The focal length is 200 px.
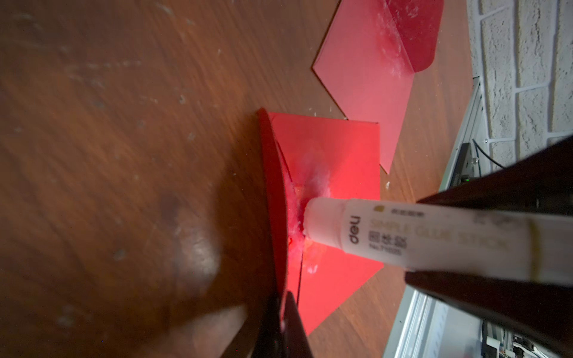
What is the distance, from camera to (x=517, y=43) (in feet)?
1.322

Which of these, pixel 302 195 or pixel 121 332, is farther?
pixel 302 195

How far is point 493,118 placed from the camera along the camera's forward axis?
513 millimetres

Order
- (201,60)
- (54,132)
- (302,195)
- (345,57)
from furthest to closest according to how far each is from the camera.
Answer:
(345,57), (302,195), (201,60), (54,132)

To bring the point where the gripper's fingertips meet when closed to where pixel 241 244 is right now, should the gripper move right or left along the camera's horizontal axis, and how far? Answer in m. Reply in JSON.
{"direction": "left", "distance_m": 0.017}

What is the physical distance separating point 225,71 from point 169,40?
20mm

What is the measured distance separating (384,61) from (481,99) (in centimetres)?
53.7

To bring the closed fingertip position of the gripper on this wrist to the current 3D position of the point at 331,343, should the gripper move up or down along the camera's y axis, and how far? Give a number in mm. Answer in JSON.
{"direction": "down", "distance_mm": 44}

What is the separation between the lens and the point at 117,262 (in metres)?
0.060

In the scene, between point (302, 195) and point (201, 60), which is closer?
point (201, 60)

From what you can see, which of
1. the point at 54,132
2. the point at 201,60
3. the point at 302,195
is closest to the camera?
the point at 54,132

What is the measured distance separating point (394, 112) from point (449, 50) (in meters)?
0.223

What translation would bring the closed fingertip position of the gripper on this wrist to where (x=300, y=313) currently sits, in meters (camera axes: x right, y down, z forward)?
(0.010, 0.012, 0.009)

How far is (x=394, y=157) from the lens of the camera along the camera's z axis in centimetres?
18.0

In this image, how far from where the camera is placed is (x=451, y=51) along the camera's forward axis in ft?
0.987

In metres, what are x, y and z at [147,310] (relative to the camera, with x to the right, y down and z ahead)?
(-0.044, 0.038, 0.065)

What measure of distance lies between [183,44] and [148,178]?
4.5 cm

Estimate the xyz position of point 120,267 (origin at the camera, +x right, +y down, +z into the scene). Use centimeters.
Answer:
(-4.9, 2.3, 6.1)

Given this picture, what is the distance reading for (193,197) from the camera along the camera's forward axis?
73 mm

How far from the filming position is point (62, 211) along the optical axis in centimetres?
5.3

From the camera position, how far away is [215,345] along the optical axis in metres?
0.079

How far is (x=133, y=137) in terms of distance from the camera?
0.062m

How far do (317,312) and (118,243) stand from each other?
10.1 centimetres

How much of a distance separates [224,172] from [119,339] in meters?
0.058

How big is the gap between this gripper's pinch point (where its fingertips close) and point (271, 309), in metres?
0.017

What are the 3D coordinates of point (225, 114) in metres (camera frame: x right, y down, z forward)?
(-0.023, -0.026, 0.080)

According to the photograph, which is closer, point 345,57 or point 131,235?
point 131,235
